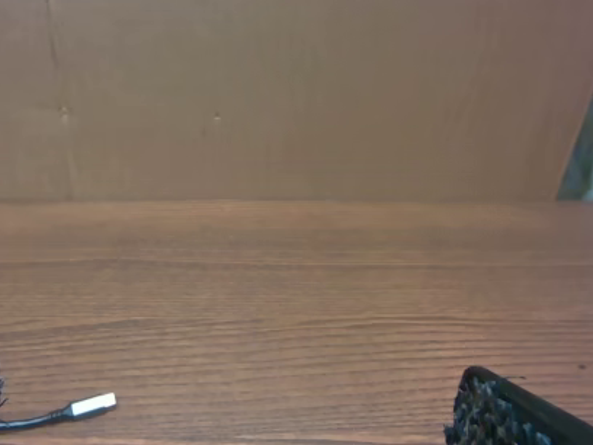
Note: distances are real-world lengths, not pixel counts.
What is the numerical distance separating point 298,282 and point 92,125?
0.328m

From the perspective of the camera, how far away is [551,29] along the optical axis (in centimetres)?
60.1

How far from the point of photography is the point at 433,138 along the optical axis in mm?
639

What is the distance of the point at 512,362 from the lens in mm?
390

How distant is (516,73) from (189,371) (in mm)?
531

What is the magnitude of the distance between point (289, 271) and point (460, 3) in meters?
0.370

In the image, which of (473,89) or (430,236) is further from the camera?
(473,89)

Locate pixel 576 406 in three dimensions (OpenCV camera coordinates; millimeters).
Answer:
(190, 126, 354)

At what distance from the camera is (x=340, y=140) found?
2.034 ft

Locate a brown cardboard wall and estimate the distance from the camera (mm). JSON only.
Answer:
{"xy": [233, 73], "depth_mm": 562}

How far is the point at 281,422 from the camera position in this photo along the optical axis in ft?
1.025

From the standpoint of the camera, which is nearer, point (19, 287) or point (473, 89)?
point (19, 287)

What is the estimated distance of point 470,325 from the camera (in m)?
0.427

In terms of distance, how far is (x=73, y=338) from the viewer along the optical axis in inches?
14.20

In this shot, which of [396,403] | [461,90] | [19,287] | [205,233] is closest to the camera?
[396,403]

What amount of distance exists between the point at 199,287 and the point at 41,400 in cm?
17.2

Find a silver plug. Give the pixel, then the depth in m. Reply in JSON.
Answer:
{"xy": [93, 406], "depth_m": 0.298}

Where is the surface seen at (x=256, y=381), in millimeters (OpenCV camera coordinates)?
(-30, 115, 341)

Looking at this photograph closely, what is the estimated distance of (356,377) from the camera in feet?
1.173
